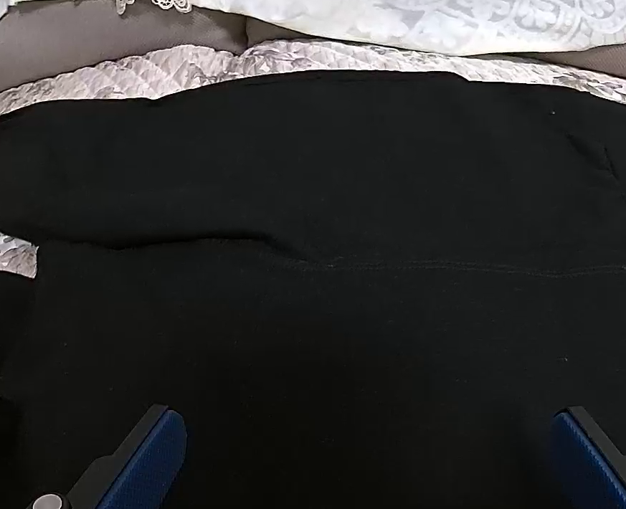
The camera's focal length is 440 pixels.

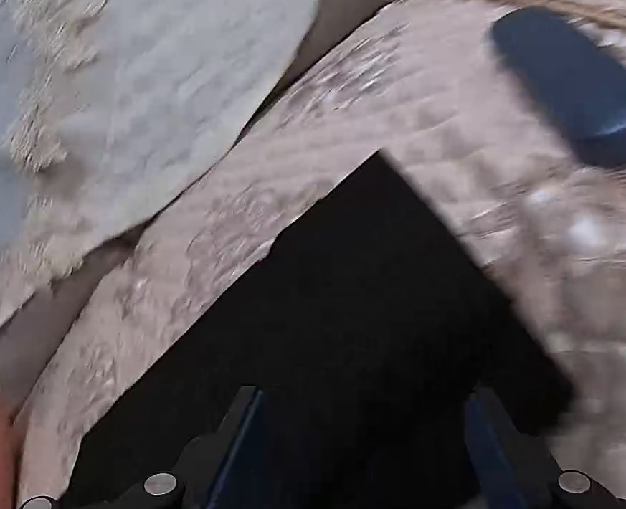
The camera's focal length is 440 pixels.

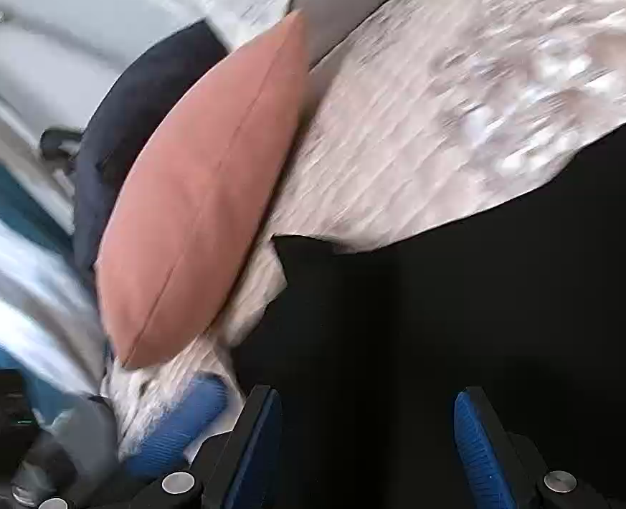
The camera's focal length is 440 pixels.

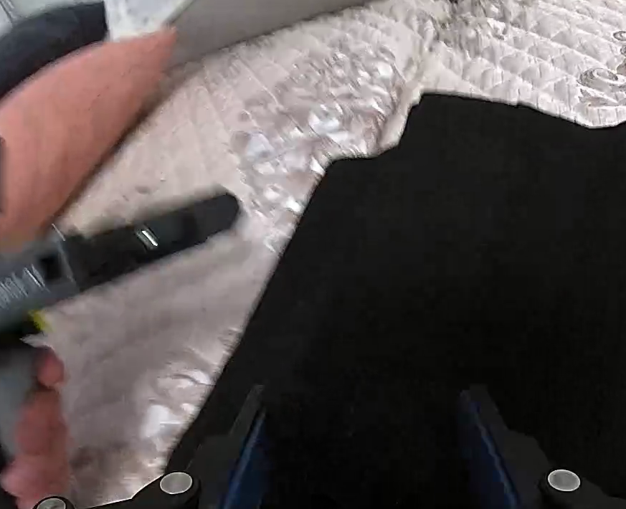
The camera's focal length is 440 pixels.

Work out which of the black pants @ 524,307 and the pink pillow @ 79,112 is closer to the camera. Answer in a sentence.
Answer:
The black pants @ 524,307 and the pink pillow @ 79,112 differ in depth, and the closer of them is the black pants.
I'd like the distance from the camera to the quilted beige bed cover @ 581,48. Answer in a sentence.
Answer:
The quilted beige bed cover @ 581,48 sits 0.258m from the camera.
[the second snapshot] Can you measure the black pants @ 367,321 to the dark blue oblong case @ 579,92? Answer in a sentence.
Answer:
The real-world distance between the black pants @ 367,321 and the dark blue oblong case @ 579,92 is approximately 0.147m.
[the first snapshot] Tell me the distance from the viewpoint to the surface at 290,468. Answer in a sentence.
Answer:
Relative to the camera, the surface at 290,468 sits at a depth of 0.125m.
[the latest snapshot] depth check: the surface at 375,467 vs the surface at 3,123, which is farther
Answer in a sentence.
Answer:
Between the surface at 375,467 and the surface at 3,123, the more distant from the lens is the surface at 3,123.
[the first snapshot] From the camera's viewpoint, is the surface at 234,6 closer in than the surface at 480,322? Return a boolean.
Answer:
false
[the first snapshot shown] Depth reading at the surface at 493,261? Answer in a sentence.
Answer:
The surface at 493,261 sits 0.176m from the camera.
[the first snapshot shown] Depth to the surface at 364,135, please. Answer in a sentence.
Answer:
The camera is separated from the surface at 364,135 by 0.254m.
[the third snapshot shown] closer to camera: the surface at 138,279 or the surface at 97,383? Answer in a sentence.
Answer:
When the surface at 138,279 and the surface at 97,383 are compared by distance to the camera, the closer is the surface at 138,279.
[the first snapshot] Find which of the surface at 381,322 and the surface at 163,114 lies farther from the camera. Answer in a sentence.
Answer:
Of the surface at 381,322 and the surface at 163,114, the one farther from the camera is the surface at 163,114.
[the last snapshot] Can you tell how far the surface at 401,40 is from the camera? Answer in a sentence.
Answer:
The surface at 401,40 appears at a camera distance of 0.411m.
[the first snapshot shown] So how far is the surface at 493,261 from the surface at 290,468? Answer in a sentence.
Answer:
Measured point to point, the surface at 493,261 and the surface at 290,468 are 0.117m apart.
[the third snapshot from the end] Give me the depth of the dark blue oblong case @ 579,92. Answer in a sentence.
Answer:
From where the picture was taken, the dark blue oblong case @ 579,92 is about 0.164m away.
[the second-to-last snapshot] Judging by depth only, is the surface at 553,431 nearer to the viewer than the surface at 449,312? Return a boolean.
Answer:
true
